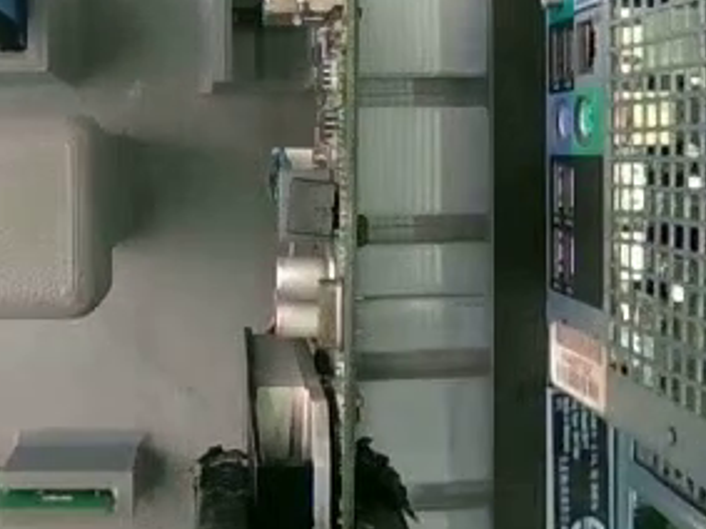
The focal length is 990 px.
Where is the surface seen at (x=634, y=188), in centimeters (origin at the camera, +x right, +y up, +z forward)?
(6.2, 1.7, 22.4)

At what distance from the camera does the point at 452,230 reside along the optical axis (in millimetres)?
291

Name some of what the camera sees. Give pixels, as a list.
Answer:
- gpu (305, 245)

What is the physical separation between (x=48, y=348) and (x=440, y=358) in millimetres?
113

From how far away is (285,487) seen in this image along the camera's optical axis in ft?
0.46

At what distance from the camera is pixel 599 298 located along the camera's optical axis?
245mm

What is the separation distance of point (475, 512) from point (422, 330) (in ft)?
0.18

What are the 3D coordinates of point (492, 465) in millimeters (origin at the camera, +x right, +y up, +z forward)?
(39, -56, 286)

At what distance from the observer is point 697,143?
0.20m

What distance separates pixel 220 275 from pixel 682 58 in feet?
0.45

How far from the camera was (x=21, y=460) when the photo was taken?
26.4cm

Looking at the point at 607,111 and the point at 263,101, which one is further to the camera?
the point at 263,101

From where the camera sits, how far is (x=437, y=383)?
295 millimetres

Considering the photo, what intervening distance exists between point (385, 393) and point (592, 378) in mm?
66

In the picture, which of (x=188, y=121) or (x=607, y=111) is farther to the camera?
(x=188, y=121)

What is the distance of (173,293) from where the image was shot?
27.8 centimetres

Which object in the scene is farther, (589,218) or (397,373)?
(397,373)

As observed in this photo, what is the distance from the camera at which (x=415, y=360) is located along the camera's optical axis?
29.4 cm
